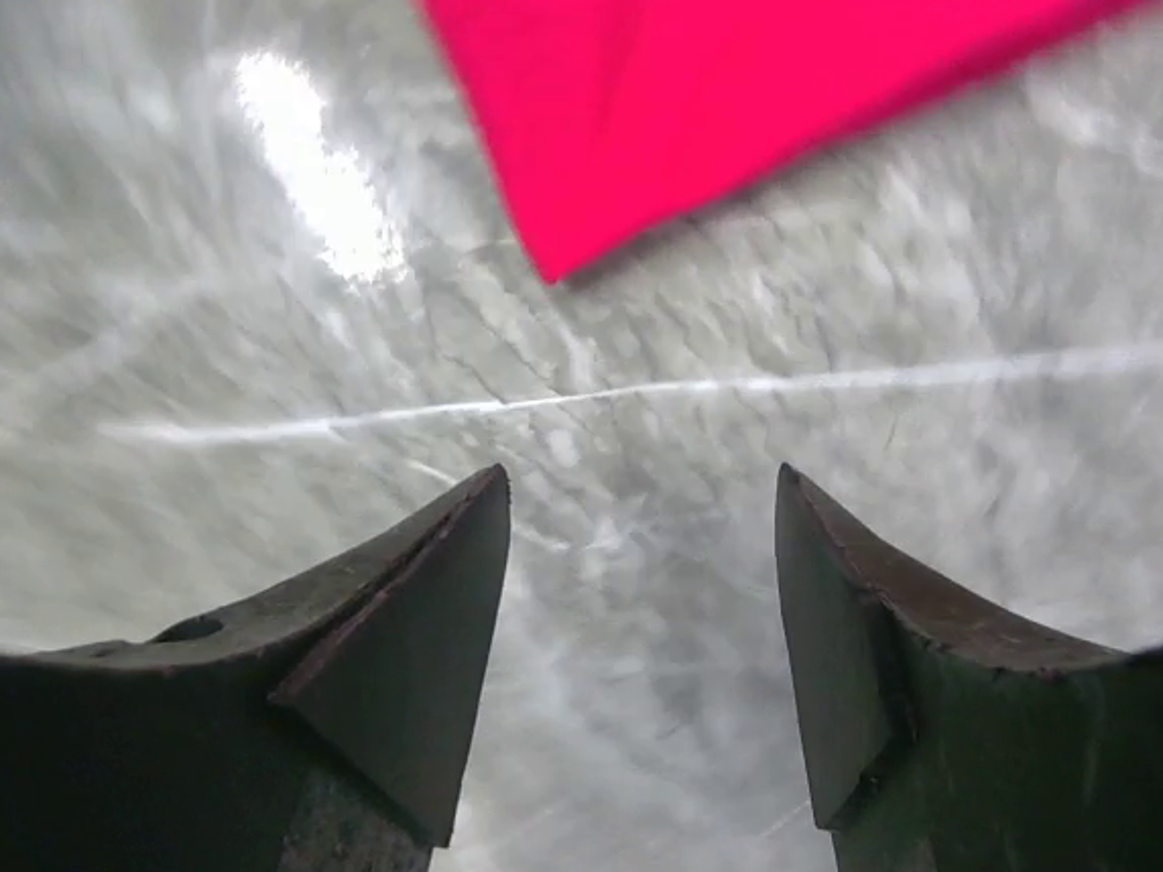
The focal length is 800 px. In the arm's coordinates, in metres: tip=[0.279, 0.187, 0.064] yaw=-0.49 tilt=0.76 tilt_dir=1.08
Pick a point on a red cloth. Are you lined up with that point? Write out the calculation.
Red cloth: pixel (647, 57)
Spot straight below the gripper: (649, 438)
Error right in the picture ≈ 0.000 m
Error up in the picture ≈ 0.089 m
Picture right, in the arm's axes = (cos(yaw), sin(yaw)) = (cos(-0.49), sin(-0.49)) = (0.882, -0.471)
Picture up, in the arm's axes = (-sin(yaw), cos(yaw)) = (0.471, 0.882)
Move = error right × picture right + error up × picture up = 0.000 × (0.882, -0.471) + 0.089 × (0.471, 0.882) = (0.042, 0.078) m
Target = tip + move = (0.279, 0.187) + (0.042, 0.078) = (0.321, 0.265) m
Distance to move = √(0.042² + 0.078²) = 0.089 m
Lined up (within 0.02 m)? 0.089 ≥ 0.02, so no
